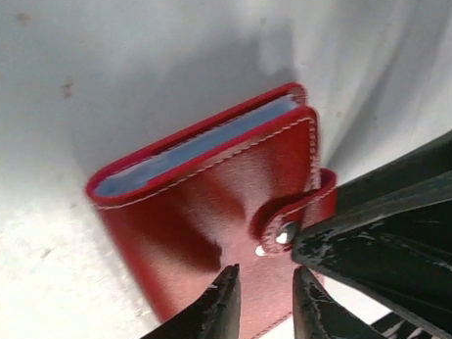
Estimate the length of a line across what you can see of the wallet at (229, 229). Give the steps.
Actual size: about 8.6 cm
Edge pixels: (134, 275), (336, 178)
Apparent size = sqrt((336 - 134)^2 + (275 - 178)^2) = 224 px
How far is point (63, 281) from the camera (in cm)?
13.6
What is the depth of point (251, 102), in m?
0.139
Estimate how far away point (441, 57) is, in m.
0.188
